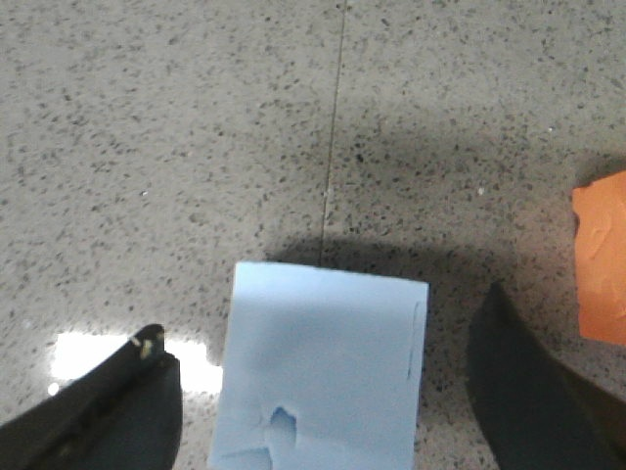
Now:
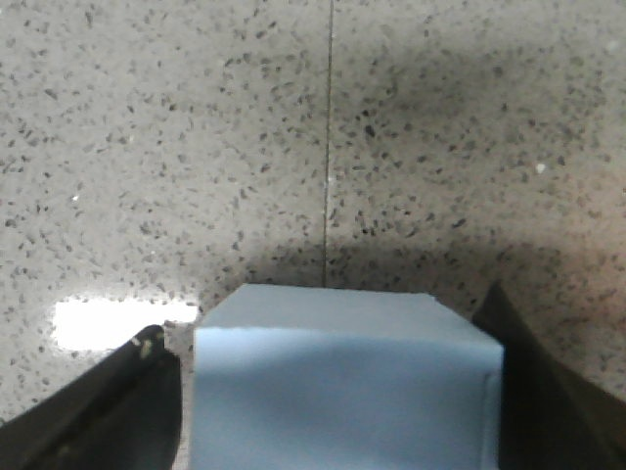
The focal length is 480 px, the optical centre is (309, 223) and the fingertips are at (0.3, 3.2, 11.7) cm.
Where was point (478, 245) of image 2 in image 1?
[434, 244]
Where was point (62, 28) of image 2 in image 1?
[149, 75]
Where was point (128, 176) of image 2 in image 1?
[185, 180]
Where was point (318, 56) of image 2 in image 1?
[326, 104]
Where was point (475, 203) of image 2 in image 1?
[433, 213]
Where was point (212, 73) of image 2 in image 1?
[251, 112]
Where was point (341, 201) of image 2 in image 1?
[336, 206]
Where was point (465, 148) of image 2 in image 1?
[427, 174]
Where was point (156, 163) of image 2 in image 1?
[205, 171]
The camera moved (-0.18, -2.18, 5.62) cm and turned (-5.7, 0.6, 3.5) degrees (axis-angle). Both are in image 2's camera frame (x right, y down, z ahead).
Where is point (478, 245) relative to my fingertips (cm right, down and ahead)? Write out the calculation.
Match in image 1: (434, 244)
Lens distortion: small
Without the rotation = (434, 244) rotated by (5.7, -0.6, -3.5) degrees = (428, 189)
Parallax in y = 189 − 245 = -56 px
Pixels from centre = 189 − 223 = -34 px
Depth = (focal length × move down − pixels from centre × move ahead) / parallax = (480 × (-2.18) − (-34) × 5.62) / (-56) = (-1046.4 − (-191.08)) / (-56) = -855.32 / (-56) = 15.3 cm
Right of the camera = (x − centre x) × depth / focal length = (478 − 309) × 15.3 / 480 = 5.4 cm
Down from the camera = (y − centre y) × depth / focal length = (245 − 223) × 15.3 / 480 = 0.7 cm
From the fingertips = (right, down, depth) − fingertips = (5.4, 0.7, 15.3) − (0.3, 3.2, 11.7) = (5.1, -2.5, 3.6) cm
Between the fingers? no
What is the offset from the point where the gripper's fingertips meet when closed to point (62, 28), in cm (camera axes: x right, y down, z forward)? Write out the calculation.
Match in image 1: (149, 75)
Lens distortion: small
Without the rotation = (149, 75) rotated by (5.7, -0.6, -3.5) degrees = (127, 31)
Parallax in x = 127 − 62 = 65 px
Pixels from centre = 127 − 309 = -182 px
Depth = (focal length × move right − pixels from centre × move ahead) / parallax = (480 × (-0.18) − (-182) × 5.62) / 65 = (-86.4 − (-1022.84)) / 65 = 936.44 / 65 = 14.4 cm
Right of the camera = (x − centre x) × depth / focal length = (62 − 309) × 14.4 / 480 = -7.4 cm
Down from the camera = (y − centre y) × depth / focal length = (28 − 223) × 14.4 / 480 = -5.8 cm
From the fingertips = (right, down, depth) − fingertips = (-7.4, -5.8, 14.4) − (0.3, 3.2, 11.7) = (-7.7, -9.0, 2.7) cm
Between the fingers? no
